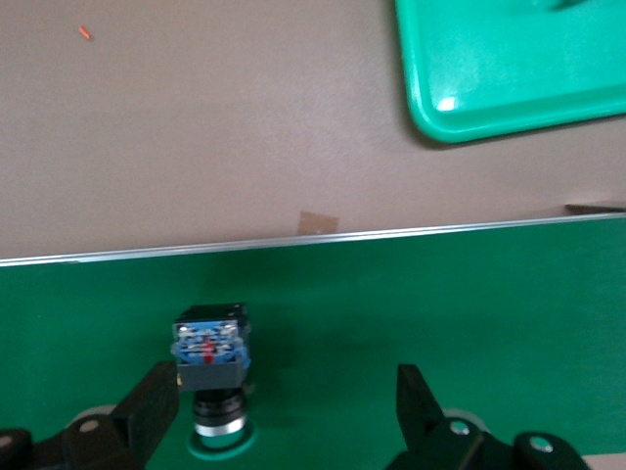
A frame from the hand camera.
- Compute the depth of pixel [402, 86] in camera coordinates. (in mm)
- Roughly 271 mm.
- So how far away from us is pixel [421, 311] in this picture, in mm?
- About 220 mm.
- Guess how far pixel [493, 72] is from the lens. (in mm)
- Estimated at 269 mm.
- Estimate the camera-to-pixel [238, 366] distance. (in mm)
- Estimated at 177 mm.
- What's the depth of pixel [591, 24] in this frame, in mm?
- It's about 265 mm away.
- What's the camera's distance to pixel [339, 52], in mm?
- Around 268 mm.
